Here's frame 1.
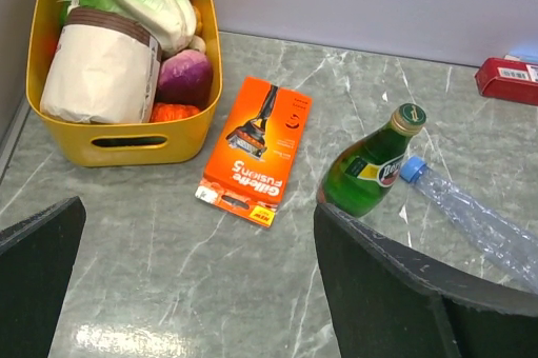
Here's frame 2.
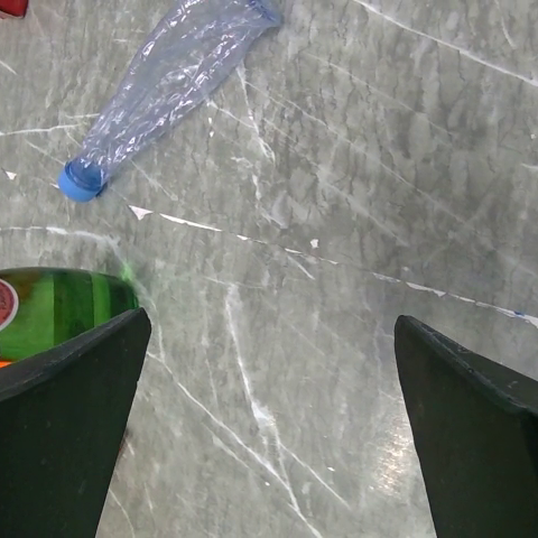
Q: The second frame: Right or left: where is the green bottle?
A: left
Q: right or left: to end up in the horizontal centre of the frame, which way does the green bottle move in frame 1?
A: left
